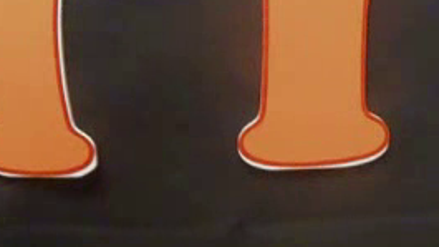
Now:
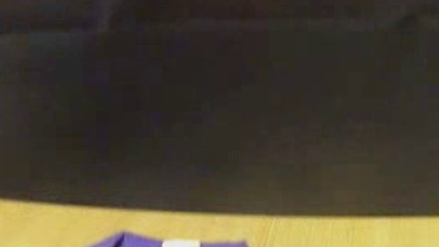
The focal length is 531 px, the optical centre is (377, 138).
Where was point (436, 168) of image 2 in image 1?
out of view
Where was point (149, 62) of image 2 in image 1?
out of view
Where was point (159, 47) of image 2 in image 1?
[32, 244]
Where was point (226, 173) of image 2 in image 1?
out of view
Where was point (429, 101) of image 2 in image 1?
out of view
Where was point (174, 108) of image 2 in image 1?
out of view
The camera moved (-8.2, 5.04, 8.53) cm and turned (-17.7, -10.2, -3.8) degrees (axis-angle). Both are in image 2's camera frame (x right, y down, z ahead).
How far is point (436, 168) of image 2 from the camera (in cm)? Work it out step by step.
Match in image 1: out of view, so can't triangulate
Depth by eye ≈ 64.1 cm
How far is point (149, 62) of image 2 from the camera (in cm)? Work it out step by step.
Match in image 1: out of view, so can't triangulate
Depth by eye ≈ 52.6 cm
